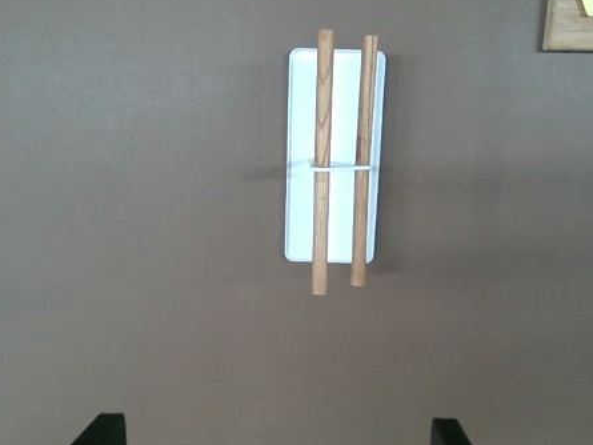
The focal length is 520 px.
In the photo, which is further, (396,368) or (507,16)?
(396,368)

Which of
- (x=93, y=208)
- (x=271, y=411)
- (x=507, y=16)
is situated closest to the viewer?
(x=507, y=16)

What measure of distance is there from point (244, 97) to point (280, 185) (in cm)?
10.7

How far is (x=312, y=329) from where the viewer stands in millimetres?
640

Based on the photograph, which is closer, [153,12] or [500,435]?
[153,12]

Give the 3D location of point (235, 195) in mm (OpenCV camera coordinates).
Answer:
(-72, -31, 612)

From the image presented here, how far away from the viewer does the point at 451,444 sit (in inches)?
5.05

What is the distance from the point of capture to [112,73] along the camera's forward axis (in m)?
0.590

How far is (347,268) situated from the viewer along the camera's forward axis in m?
0.625

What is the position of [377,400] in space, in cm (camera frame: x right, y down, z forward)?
(10.6, 23.2, 65.6)

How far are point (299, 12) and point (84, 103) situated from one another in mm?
261

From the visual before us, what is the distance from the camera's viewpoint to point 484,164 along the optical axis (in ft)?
1.973

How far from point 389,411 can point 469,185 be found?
1.003 ft

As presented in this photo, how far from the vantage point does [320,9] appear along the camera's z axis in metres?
0.575

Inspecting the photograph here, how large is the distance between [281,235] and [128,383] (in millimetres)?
278

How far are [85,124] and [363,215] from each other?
0.334 metres

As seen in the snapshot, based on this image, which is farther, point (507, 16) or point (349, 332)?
point (349, 332)

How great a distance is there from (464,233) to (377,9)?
0.274 meters

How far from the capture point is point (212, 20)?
578 millimetres

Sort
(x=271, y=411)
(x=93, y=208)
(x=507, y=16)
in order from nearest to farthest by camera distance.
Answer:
(x=507, y=16) < (x=93, y=208) < (x=271, y=411)

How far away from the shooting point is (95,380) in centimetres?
65.7

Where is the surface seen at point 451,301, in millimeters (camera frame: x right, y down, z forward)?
(192, 99, 631)

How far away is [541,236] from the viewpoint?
0.615m
